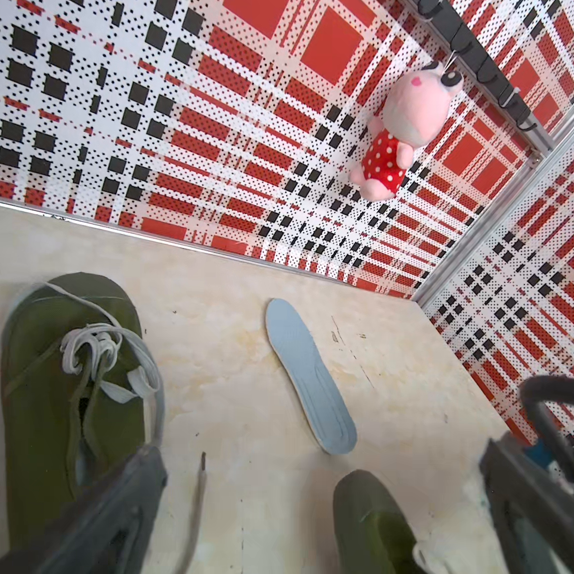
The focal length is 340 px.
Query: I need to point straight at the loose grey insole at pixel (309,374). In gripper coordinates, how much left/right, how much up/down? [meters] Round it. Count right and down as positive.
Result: (-0.02, 0.24)
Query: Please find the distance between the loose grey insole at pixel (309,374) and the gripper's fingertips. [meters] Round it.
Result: 0.38
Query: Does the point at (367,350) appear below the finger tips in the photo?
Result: no
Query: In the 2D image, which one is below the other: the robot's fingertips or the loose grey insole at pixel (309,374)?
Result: the robot's fingertips
